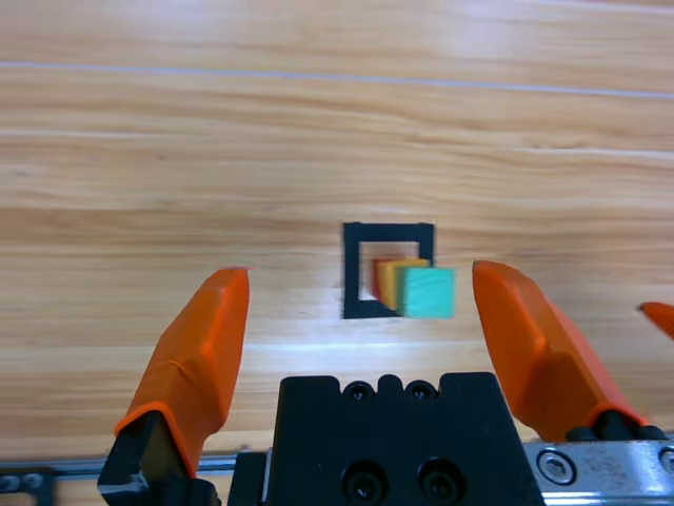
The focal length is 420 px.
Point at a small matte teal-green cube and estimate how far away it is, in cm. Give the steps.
Location: (427, 290)
Opposite edges: (397, 293), (454, 293)
Size in pixels = 454 - 397 = 57 px
Real size: about 5.3 cm
Distance = focal length * real size / size in pixels = 420 * 5.3 / 57 = 39.1 cm
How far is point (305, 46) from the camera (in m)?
0.434
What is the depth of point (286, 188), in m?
0.436
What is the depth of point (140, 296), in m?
0.423
